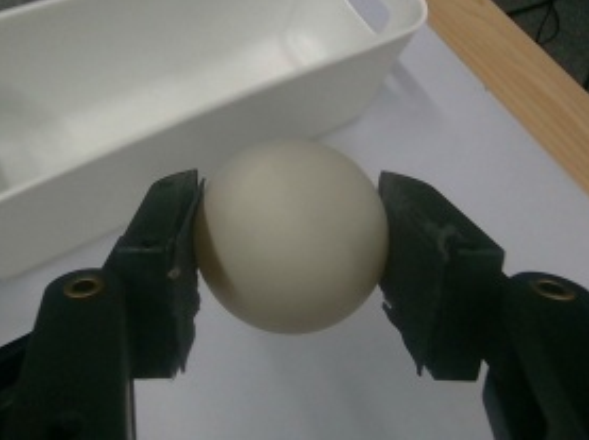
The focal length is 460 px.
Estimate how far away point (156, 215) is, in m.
0.084
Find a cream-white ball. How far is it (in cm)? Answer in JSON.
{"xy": [290, 220], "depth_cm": 8.4}
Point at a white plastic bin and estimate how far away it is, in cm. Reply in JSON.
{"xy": [224, 52], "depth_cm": 33.2}
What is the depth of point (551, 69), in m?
0.388
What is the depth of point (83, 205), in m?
0.220
